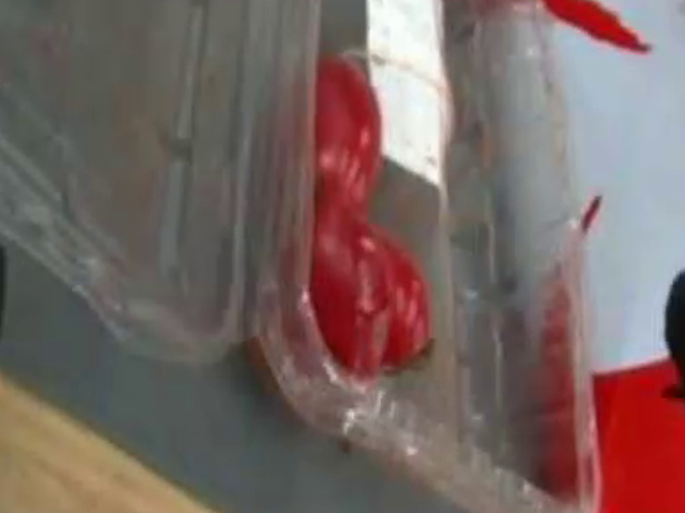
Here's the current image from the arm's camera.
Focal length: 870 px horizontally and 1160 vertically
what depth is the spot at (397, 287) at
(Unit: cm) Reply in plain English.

It's about 19.4 cm away.

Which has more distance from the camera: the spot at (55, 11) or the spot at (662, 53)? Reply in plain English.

the spot at (662, 53)

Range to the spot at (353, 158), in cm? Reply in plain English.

Approximately 19.9 cm.

